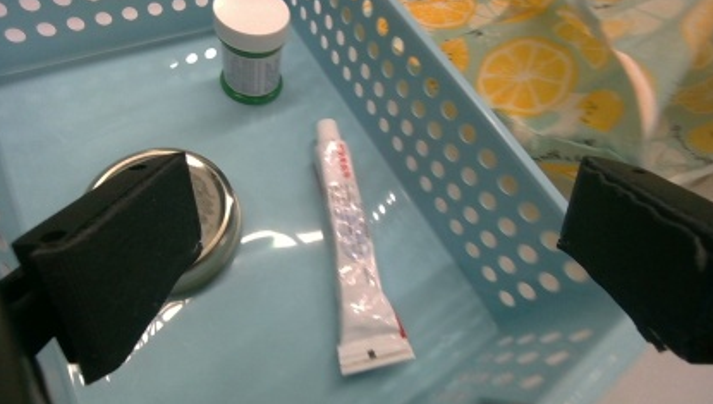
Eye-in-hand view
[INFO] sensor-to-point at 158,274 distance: 7.0 centimetres
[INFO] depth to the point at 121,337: 6.2 centimetres
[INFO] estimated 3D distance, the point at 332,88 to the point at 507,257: 16.0 centimetres
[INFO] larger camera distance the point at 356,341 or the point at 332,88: the point at 332,88
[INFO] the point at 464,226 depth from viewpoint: 19.9 centimetres
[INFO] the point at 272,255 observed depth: 19.9 centimetres
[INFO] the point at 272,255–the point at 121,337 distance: 13.8 centimetres
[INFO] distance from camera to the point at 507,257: 18.1 centimetres
